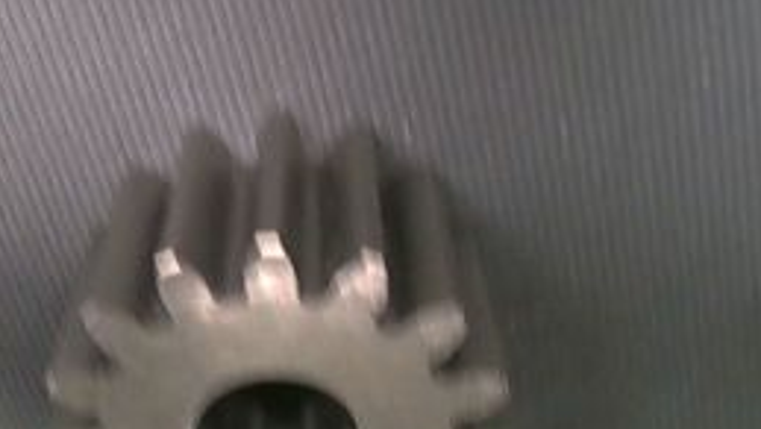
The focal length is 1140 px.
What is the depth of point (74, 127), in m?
0.12
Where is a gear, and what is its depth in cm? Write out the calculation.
Position in the image: (274, 368)
Endpoints: (62, 411), (485, 312)
Apparent size = sqrt((485 - 62)**2 + (411 - 312)**2) = 434 px
Actual size ~ 3.9 cm
Distance = focal length * actual size / apparent size = 1140 * 3.9 / 434 = 10.2 cm
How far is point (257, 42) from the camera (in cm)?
11.1
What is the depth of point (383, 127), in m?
0.11
